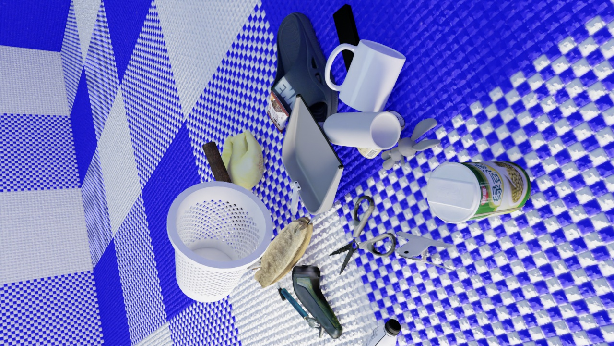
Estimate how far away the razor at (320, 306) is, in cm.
82.5
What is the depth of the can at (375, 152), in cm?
68.9
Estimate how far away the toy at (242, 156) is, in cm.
101.9
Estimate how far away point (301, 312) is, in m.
0.879
